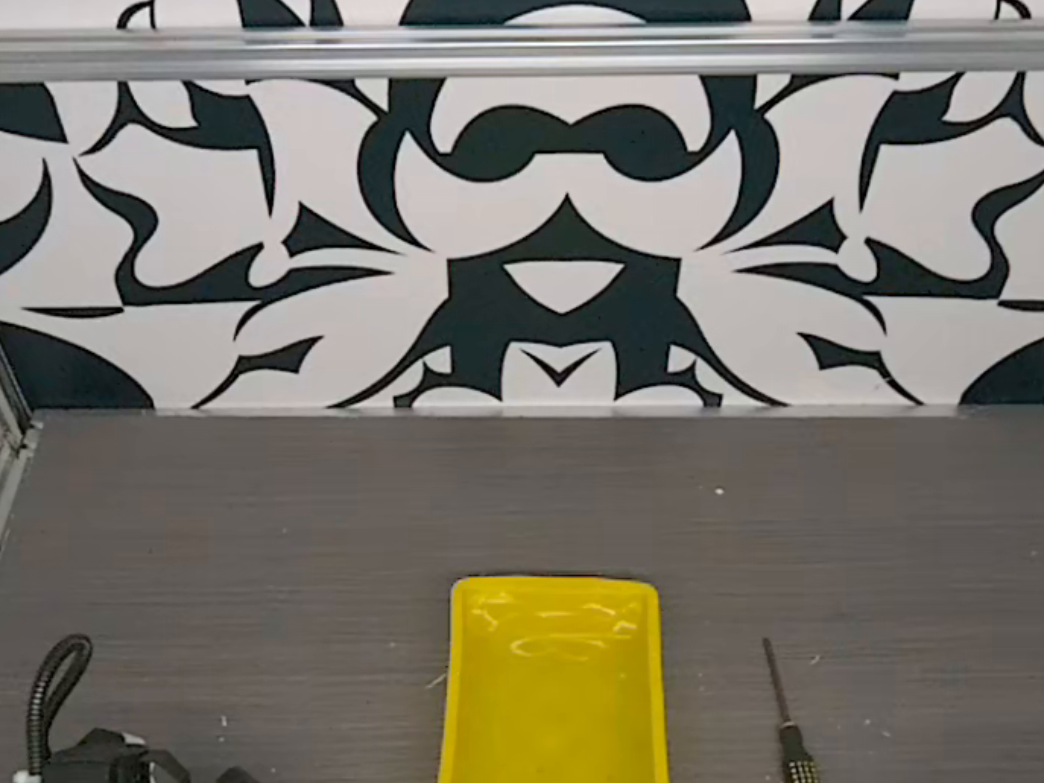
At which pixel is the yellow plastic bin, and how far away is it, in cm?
(552, 681), 102.1 cm
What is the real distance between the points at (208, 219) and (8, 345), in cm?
28.4
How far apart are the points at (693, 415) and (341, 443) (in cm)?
38.8
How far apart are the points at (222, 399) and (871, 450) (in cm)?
71.7
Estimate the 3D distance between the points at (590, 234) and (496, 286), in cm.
11.1
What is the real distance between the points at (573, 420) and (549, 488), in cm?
12.3
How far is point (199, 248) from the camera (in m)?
1.13
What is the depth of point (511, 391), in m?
1.27
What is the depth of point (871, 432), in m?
1.26
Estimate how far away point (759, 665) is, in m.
1.04
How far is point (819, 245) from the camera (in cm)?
114.1
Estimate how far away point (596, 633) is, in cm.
105.8
